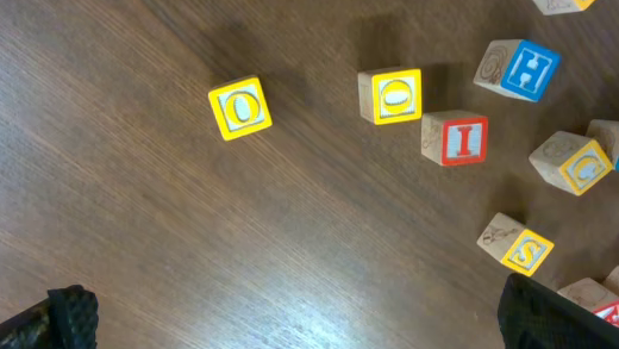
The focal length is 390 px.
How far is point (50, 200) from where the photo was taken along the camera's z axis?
251mm

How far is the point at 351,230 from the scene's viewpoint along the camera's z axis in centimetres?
29.4

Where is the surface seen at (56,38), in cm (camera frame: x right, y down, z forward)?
(-15.3, -8.2, 22.2)

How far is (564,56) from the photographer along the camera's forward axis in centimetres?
27.8

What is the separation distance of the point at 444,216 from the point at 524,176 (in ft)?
0.221

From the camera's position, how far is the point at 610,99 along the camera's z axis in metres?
0.294

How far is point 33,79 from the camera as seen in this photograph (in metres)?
0.227

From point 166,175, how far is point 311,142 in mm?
102

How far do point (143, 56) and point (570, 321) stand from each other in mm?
242

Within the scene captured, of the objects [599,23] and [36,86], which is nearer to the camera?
[36,86]

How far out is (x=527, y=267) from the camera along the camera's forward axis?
0.956ft

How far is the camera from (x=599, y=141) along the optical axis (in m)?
0.287

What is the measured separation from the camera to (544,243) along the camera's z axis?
0.938ft

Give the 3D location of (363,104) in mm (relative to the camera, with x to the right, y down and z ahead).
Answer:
(35, -46, 254)

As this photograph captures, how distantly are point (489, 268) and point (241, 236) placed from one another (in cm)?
20.4

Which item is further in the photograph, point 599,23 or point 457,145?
point 599,23

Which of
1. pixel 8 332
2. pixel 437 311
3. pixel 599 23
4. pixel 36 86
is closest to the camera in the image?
pixel 8 332

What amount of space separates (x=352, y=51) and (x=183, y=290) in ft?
0.689

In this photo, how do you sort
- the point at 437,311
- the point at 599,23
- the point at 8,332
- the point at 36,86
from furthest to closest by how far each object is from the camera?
the point at 437,311, the point at 599,23, the point at 36,86, the point at 8,332

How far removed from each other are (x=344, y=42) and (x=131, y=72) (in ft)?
0.449

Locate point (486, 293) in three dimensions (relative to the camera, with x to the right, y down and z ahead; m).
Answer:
(0.147, 0.099, 0.332)

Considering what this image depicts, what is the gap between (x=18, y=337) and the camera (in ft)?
0.231
